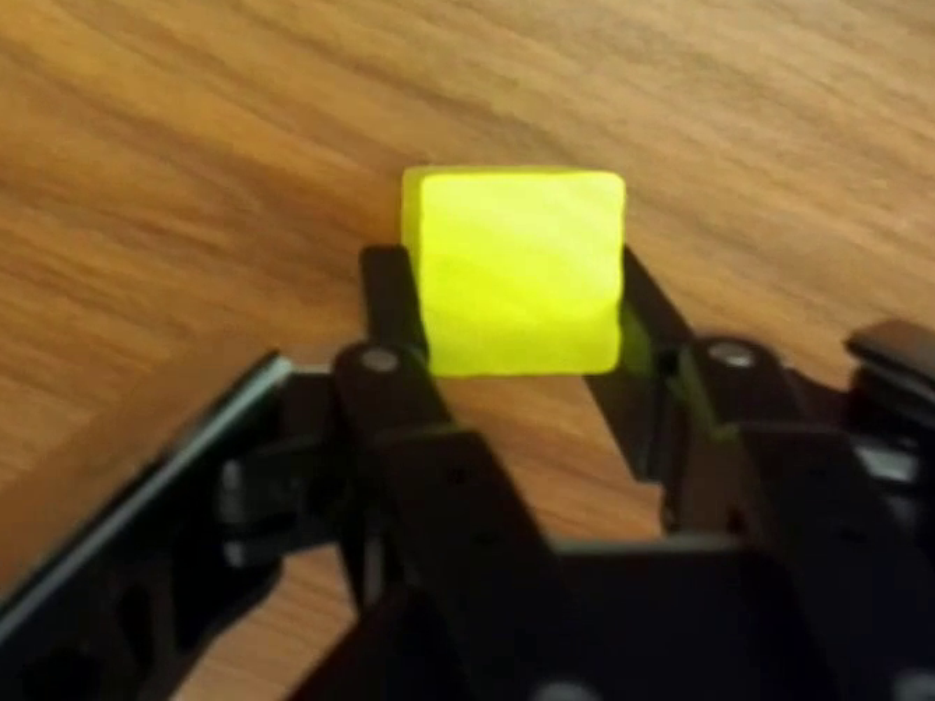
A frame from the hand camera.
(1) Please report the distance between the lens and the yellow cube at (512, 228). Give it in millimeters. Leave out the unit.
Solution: 154
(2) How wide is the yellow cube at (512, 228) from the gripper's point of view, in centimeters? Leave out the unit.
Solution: 3.1
